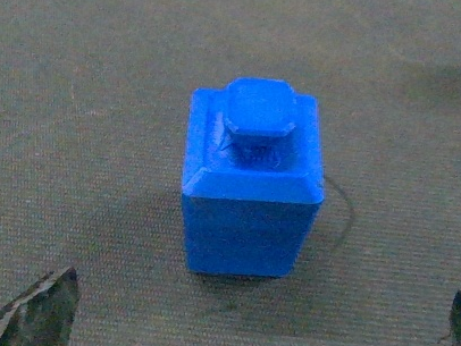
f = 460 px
1. the blue bin, width
A: 1.7 inches
B: 3.6 inches
C: 0.8 inches
D: 0.4 inches
A: 1.7 inches
